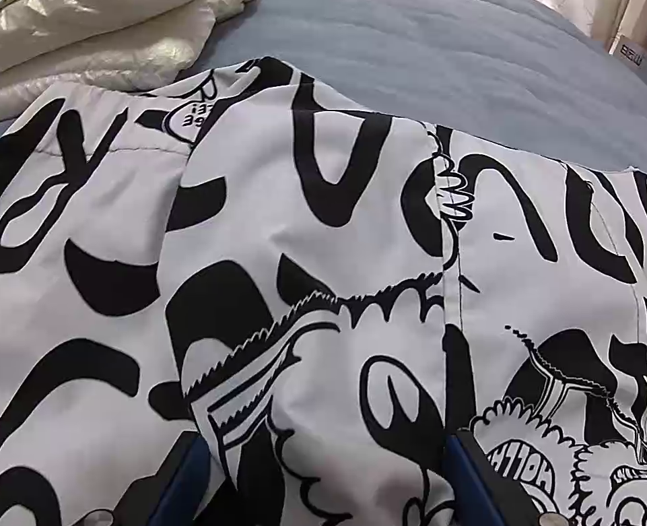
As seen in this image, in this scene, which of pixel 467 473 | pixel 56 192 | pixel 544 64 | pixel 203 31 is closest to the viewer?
pixel 467 473

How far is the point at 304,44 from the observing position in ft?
1.05

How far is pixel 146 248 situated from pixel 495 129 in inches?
9.78

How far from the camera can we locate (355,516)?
0.263ft

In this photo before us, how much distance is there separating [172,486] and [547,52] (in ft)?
2.17

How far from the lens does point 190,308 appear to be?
11.7 cm

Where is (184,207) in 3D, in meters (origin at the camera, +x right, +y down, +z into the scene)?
(-0.048, -0.021, 0.140)

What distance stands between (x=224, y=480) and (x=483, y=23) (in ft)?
2.08

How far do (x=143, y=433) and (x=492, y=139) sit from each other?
0.879ft

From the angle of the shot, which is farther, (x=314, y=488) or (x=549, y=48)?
(x=549, y=48)

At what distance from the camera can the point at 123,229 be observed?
0.473 ft

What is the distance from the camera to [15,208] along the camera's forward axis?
0.493 ft

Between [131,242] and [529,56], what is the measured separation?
52.6 cm

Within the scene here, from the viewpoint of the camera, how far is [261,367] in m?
0.11

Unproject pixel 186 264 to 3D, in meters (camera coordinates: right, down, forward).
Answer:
(-0.043, 0.000, 0.126)

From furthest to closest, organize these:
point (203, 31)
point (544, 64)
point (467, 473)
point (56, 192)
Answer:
point (544, 64)
point (203, 31)
point (56, 192)
point (467, 473)

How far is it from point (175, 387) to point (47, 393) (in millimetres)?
42

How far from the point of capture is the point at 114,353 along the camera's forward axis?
111 mm

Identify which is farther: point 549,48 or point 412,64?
point 549,48

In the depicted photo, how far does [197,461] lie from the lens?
8.7 cm

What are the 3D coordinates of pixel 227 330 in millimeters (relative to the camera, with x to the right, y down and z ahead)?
(-27, 18, 113)

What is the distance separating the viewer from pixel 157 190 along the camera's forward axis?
15.6 centimetres

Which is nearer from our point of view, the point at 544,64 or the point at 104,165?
the point at 104,165
